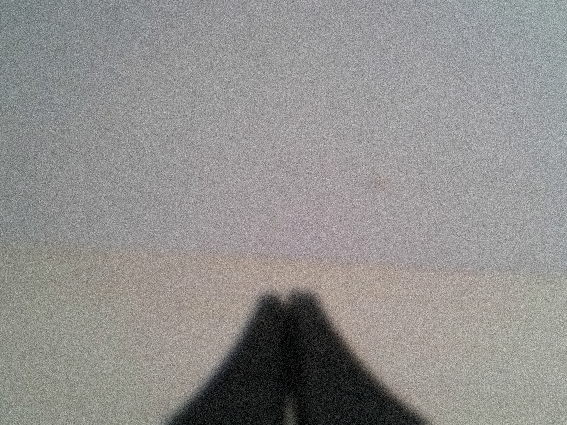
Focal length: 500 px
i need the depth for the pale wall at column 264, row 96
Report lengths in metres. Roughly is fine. Depth: 0.61 metres.
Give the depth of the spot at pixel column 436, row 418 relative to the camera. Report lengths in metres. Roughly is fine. Its depth is about 0.44 metres.
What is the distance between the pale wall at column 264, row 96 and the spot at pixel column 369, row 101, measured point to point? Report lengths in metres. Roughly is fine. Around 0.13 metres, point to point.
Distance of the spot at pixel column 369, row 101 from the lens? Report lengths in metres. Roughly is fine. Around 0.61 metres.
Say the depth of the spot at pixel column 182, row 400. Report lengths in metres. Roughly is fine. Close to 0.44 metres.
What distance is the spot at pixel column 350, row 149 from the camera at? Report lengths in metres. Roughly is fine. 0.64 metres, roughly.
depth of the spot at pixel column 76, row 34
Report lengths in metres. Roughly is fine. Maybe 0.57 metres.
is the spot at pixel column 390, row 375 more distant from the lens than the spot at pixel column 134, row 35 No.
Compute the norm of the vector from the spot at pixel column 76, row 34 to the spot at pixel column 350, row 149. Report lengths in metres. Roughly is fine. That's roughly 0.35 metres.
